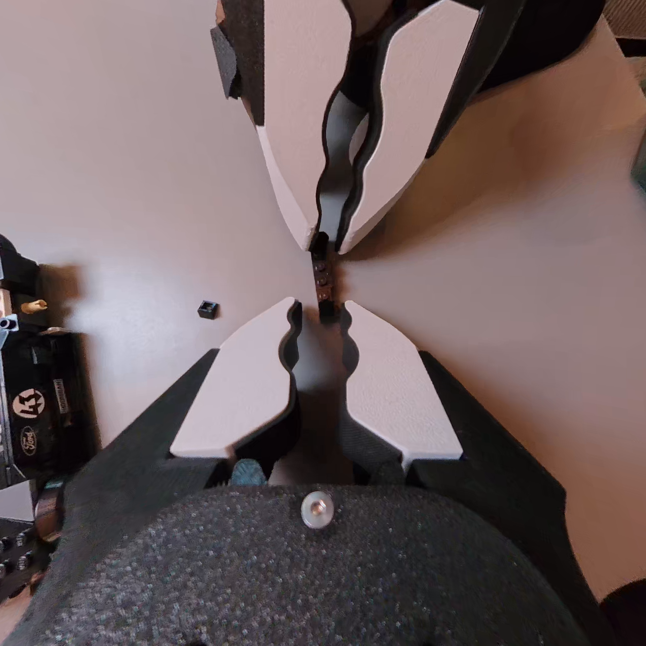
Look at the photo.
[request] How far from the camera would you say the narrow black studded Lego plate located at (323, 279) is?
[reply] 5.7 inches
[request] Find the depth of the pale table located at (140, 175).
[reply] 6.5 inches
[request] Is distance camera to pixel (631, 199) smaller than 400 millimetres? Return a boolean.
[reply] True
